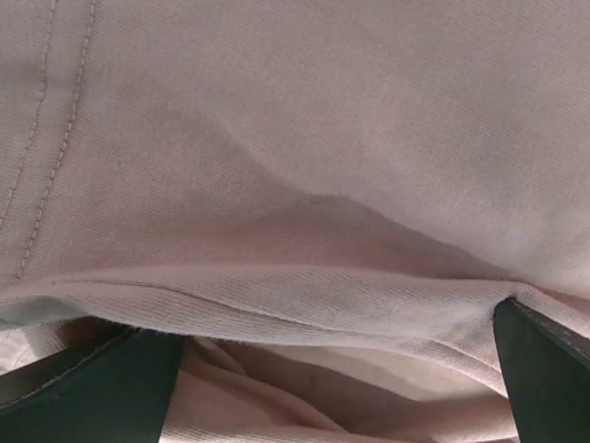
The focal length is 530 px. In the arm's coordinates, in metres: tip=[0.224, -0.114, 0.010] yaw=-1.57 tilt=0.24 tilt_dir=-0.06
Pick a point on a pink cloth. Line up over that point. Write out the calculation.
Pink cloth: at (380, 121)
Going straight down, the gripper lands at: (336, 310)
Offset right in the picture ≈ 0.010 m
Offset up in the picture ≈ 0.057 m
Picture right, in the arm's axes = (cos(yaw), sin(yaw)) = (cos(-1.57), sin(-1.57)) = (0.001, -1.000)
Picture up, in the arm's axes = (-sin(yaw), cos(yaw)) = (1.000, 0.001)
Move = offset right × picture right + offset up × picture up = 0.010 × (0.001, -1.000) + 0.057 × (1.000, 0.001) = (0.057, -0.010) m
Goal = tip + move = (0.224, -0.114) + (0.057, -0.010) = (0.281, -0.124) m
Length of the move = √(0.057² + (-0.010)²) = 0.058 m
Lined up before moving (within 0.02 m)? 0.058 ≥ 0.02, so no
